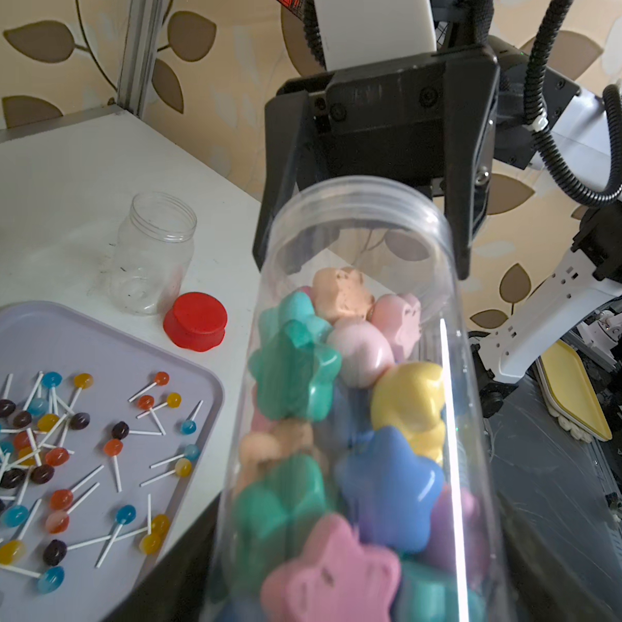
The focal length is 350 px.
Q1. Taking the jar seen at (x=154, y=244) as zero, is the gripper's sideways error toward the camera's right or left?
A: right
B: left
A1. A

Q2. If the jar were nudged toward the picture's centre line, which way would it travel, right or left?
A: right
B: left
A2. A

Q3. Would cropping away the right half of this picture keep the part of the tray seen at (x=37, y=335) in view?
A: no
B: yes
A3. B

